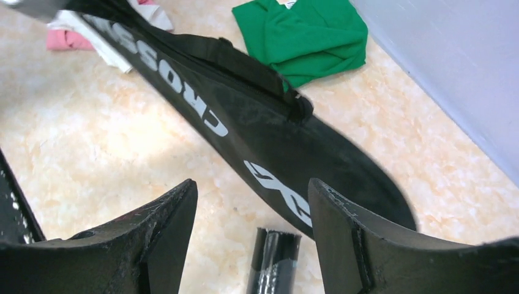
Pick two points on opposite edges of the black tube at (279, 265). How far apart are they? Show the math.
True span: about 6.1 cm
Endpoints: (252, 260), (295, 268)
Span in pixels = sqrt((295 - 252)^2 + (268 - 260)^2) = 44 px
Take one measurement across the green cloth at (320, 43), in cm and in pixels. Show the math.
True span: about 22.8 cm
Endpoints: (245, 43), (365, 43)
Span in pixels = 365 - 245 = 120 px
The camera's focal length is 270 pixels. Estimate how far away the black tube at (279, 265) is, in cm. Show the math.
Distance = focal length * true span / span in pixels = 270 * 6.1 / 44 = 37.4 cm
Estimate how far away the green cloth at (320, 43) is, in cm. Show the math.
Distance = focal length * true span / span in pixels = 270 * 22.8 / 120 = 51.3 cm
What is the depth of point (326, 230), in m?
0.112
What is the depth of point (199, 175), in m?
0.452
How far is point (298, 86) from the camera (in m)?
0.504
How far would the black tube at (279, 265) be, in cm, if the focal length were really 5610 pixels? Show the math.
Distance = focal length * true span / span in pixels = 5610 * 6.1 / 44 = 777.8 cm
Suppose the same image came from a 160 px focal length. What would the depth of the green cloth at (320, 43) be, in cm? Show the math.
Distance = focal length * true span / span in pixels = 160 * 22.8 / 120 = 30.4 cm
